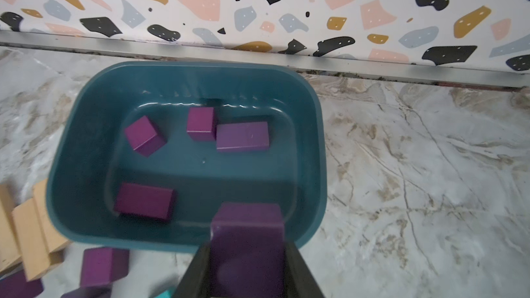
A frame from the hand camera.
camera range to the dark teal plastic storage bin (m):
0.216
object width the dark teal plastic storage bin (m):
0.165
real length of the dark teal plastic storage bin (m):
0.244
